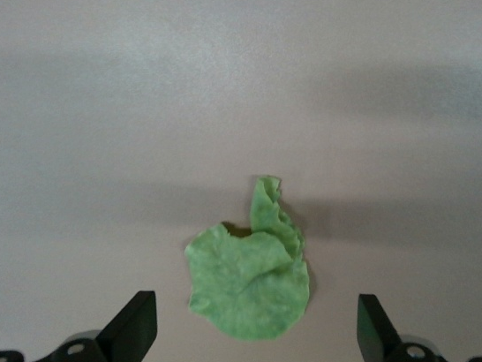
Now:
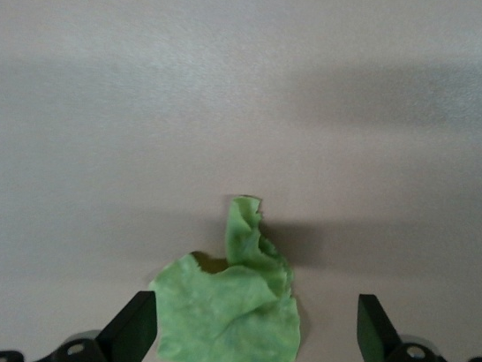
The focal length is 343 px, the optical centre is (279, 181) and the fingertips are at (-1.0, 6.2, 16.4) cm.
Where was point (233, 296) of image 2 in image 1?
[256, 257]
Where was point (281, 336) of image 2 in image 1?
[293, 293]
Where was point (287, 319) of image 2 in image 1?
[299, 278]
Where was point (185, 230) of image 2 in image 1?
[216, 202]
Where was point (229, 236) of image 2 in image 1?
[254, 208]
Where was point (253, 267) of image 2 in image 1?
[273, 233]
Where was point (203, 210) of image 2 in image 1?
[232, 187]
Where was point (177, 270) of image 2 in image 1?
[209, 237]
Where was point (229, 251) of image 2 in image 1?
[254, 220]
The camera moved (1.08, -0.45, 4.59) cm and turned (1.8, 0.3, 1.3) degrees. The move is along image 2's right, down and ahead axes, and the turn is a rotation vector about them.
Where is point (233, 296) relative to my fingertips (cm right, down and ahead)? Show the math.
Match in image 1: (256, 257)
Lens distortion: small
Without the rotation = (256, 257) rotated by (-1.8, -0.3, -1.3) degrees = (256, 269)
Shift in y = 269 − 296 = -27 px
Pixels from centre = 269 − 181 = 88 px
Depth = (focal length × move down − pixels from centre × move ahead) / shift = (343 × (-0.45) − 88 × 4.59) / (-27) = (-154.35 − 403.92) / (-27) = -558.27 / (-27) = 20.7 cm
Right of the camera = (x − centre x) × depth / focal length = (233 − 279) × 20.7 / 343 = -2.8 cm
Down from the camera = (y − centre y) × depth / focal length = (296 − 181) × 20.7 / 343 = 6.9 cm
From the fingertips = (right, down, depth) − fingertips = (-2.8, 6.9, 20.7) − (-1.0, 6.2, 16.4) = (-1.8, 0.7, 4.3) cm
Between the fingers? no
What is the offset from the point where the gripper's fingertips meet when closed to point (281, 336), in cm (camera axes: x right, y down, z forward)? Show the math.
Match in image 1: (293, 293)
Lens distortion: small
Without the rotation = (293, 293) rotated by (-1.8, -0.3, -1.3) degrees = (294, 305)
Shift in y = 305 − 336 = -31 px
Pixels from centre = 305 − 181 = 124 px
Depth = (focal length × move down − pixels from centre × move ahead) / shift = (343 × (-0.45) − 124 × 4.59) / (-31) = (-154.35 − 569.16) / (-31) = -723.51 / (-31) = 23.3 cm
Right of the camera = (x − centre x) × depth / focal length = (281 − 279) × 23.3 / 343 = 0.1 cm
Down from the camera = (y − centre y) × depth / focal length = (336 − 181) × 23.3 / 343 = 10.5 cm
From the fingertips = (right, down, depth) − fingertips = (0.1, 10.5, 23.3) − (-1.0, 6.2, 16.4) = (1.1, 4.3, 6.9) cm
Between the fingers? no
